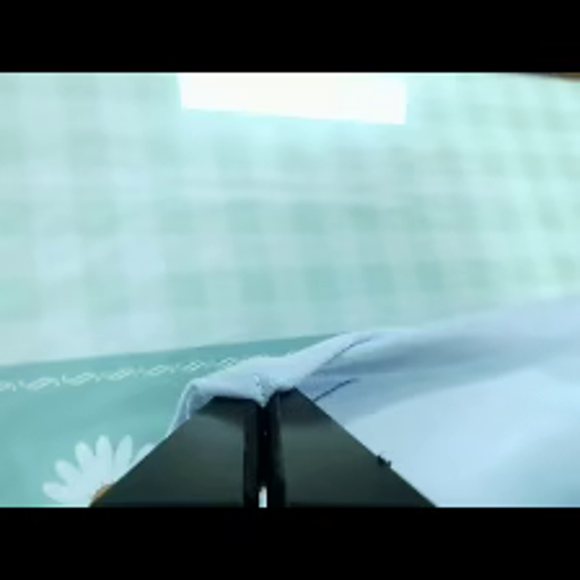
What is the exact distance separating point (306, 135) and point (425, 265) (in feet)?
0.685

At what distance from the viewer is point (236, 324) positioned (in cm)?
61.9

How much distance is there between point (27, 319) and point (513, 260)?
0.595 meters

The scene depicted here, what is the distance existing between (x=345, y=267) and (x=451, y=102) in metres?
0.328

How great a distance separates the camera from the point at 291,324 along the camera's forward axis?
0.644m

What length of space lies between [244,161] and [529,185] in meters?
0.428

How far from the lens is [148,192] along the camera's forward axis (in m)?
0.625

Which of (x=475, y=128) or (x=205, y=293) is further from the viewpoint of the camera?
(x=475, y=128)

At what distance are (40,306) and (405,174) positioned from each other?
1.522 feet

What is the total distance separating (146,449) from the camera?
0.548 metres

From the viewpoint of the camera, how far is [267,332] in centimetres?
63.1

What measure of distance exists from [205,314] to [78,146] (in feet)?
0.683

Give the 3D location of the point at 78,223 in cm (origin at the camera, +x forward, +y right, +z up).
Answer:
(58.6, -18.0, 7.2)

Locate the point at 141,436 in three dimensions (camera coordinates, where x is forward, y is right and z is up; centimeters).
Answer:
(54.9, -11.4, -12.0)

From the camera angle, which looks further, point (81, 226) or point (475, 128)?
point (475, 128)

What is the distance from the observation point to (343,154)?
0.745 m

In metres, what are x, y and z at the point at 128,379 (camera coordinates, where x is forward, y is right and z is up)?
(0.559, -0.128, -0.071)

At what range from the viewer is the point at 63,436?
523mm

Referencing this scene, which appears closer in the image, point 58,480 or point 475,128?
point 58,480

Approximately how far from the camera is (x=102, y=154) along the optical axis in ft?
2.033

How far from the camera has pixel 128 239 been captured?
0.600m
